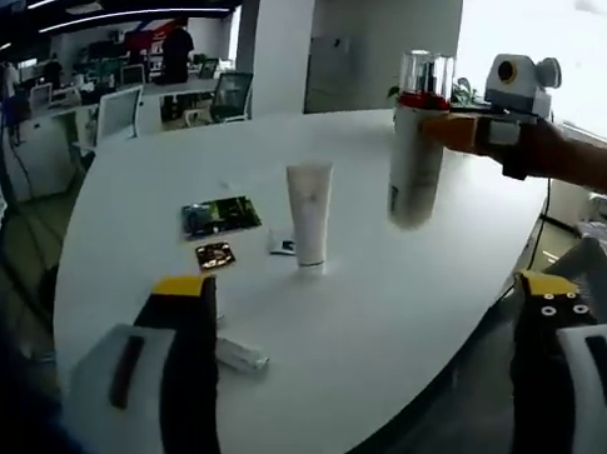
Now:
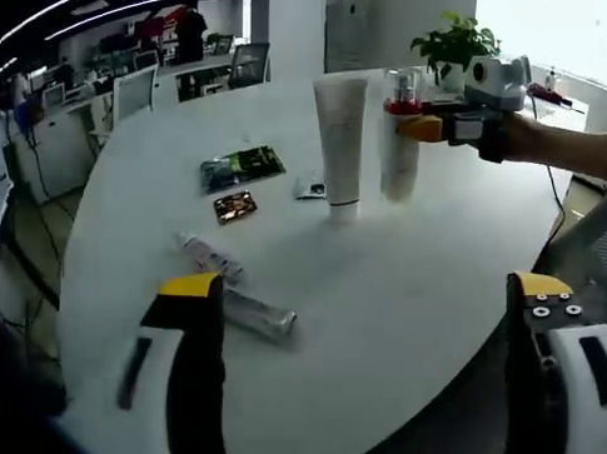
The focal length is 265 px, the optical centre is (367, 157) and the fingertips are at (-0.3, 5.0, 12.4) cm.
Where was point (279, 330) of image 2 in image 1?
[256, 368]
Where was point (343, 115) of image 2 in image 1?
[309, 190]
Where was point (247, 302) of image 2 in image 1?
[227, 343]
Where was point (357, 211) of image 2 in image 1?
[323, 269]
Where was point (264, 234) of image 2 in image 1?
[242, 284]
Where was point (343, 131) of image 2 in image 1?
[309, 202]
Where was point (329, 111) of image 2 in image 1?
[297, 190]
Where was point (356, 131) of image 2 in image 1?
[320, 203]
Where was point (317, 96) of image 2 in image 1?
[288, 174]
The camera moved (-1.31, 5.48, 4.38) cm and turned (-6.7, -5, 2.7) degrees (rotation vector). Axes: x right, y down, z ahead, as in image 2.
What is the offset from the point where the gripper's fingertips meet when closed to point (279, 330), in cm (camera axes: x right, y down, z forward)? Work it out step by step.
In image 1: (256, 368)
Lens distortion: too large to triangulate
Estimated depth ≈ 18.7 cm
Right of the camera ≈ -7.8 cm
Down from the camera ≈ 15.3 cm
Offset = (right, down, depth) − fingertips = (-7.8, 15.3, 18.7) − (-0.3, 5.0, 12.4) = (-7.5, 10.3, 6.3) cm
Between the fingers? no
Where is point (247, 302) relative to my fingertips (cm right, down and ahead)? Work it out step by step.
In image 1: (227, 343)
Lens distortion: too large to triangulate
Estimated depth ≈ 19.8 cm
Right of the camera ≈ -11.1 cm
Down from the camera ≈ 13.3 cm
Offset = (right, down, depth) − fingertips = (-11.1, 13.3, 19.8) − (-0.3, 5.0, 12.4) = (-10.8, 8.3, 7.4) cm
Between the fingers? no
